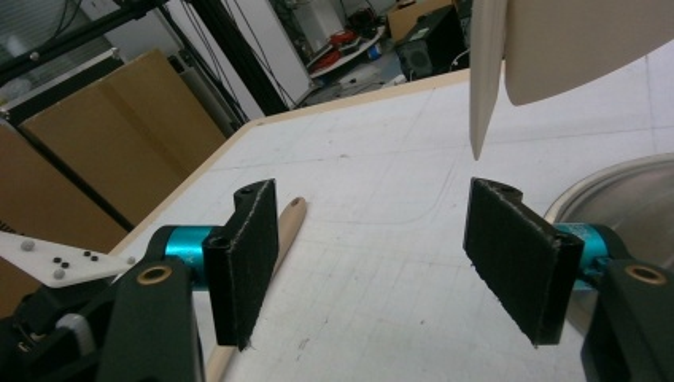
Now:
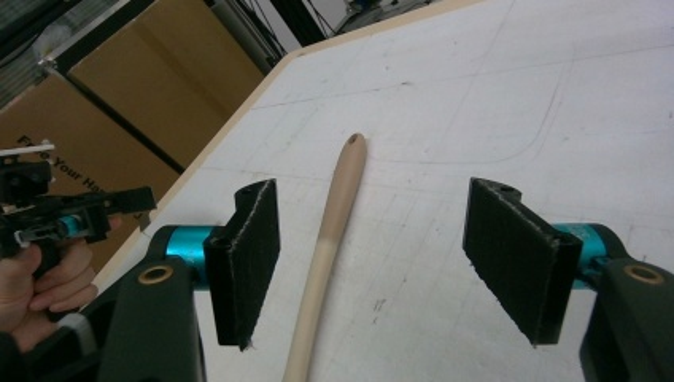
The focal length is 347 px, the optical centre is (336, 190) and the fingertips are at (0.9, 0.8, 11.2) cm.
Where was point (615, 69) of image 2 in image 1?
[491, 154]
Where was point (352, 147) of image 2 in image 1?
[293, 208]
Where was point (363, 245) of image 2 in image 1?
[295, 293]
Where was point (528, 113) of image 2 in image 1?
[431, 185]
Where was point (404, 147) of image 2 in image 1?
[337, 209]
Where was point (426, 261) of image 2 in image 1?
[345, 305]
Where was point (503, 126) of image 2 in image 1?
[412, 194]
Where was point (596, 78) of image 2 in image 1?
[478, 160]
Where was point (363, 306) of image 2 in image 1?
[289, 345]
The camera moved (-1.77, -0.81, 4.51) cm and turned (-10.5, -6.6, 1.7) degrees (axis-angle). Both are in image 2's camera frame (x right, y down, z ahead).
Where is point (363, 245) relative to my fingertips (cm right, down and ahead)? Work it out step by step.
Same point in image 1: (295, 293)
Lens distortion: small
Without the rotation = (295, 293) rotated by (10.5, 6.6, -1.7) degrees = (338, 227)
Parallax in x = 338 − 363 = -25 px
Pixels from centre = 338 − 336 = 2 px
Depth = (focal length × move right − pixels from centre × move ahead) / parallax = (347 × (-1.77) − 2 × 4.51) / (-25) = (-614.19 − 9.02) / (-25) = -623.21 / (-25) = 24.9 cm
Right of the camera = (x − centre x) × depth / focal length = (363 − 336) × 24.9 / 347 = 1.9 cm
Down from the camera = (y − centre y) × depth / focal length = (245 − 190) × 24.9 / 347 = 3.9 cm
From the fingertips = (right, down, depth) − fingertips = (1.9, 3.9, 24.9) − (0.9, 0.8, 11.2) = (1.0, 3.1, 13.7) cm
Between the fingers? no
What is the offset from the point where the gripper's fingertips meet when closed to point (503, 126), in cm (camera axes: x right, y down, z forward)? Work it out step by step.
Same point in image 1: (412, 194)
Lens distortion: small
Without the rotation = (412, 194) rotated by (10.5, 6.6, -1.7) degrees = (456, 126)
Parallax in x = 456 − 503 = -47 px
Pixels from centre = 456 − 336 = 120 px
Depth = (focal length × move right − pixels from centre × move ahead) / parallax = (347 × (-1.77) − 120 × 4.51) / (-47) = (-614.19 − 541.2) / (-47) = -1155.39 / (-47) = 24.6 cm
Right of the camera = (x − centre x) × depth / focal length = (503 − 336) × 24.6 / 347 = 11.8 cm
Down from the camera = (y − centre y) × depth / focal length = (126 − 190) × 24.6 / 347 = -4.5 cm
From the fingertips = (right, down, depth) − fingertips = (11.8, -4.5, 24.6) − (0.9, 0.8, 11.2) = (10.9, -5.3, 13.4) cm
Between the fingers? no
